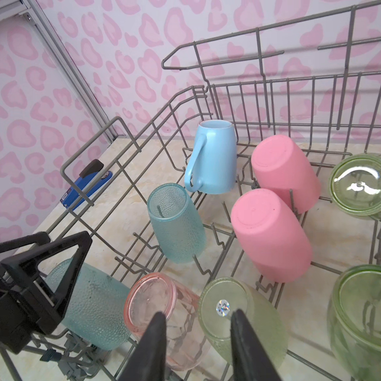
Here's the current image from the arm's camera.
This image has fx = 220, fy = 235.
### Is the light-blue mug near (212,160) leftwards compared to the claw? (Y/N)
N

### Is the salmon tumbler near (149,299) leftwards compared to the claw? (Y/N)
Y

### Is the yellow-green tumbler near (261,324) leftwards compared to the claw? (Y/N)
N

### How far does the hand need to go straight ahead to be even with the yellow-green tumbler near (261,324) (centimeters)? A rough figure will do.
Approximately 6 cm.

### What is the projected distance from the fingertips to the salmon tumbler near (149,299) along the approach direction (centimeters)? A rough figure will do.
11 cm from the fingertips.

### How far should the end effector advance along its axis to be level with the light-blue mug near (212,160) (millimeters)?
Looks like 292 mm.

